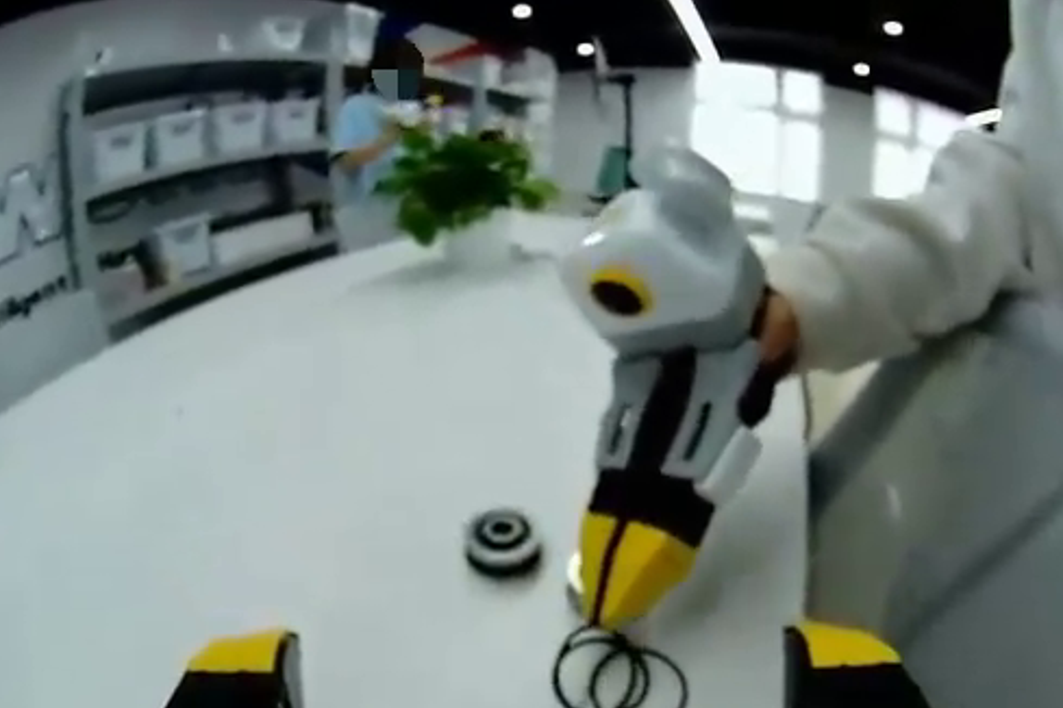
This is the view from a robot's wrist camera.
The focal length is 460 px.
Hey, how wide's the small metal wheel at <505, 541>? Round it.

4 centimeters

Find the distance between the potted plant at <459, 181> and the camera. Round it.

77 centimeters

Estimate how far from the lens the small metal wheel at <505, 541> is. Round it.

24 centimeters

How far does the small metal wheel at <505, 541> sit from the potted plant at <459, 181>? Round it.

75 centimeters

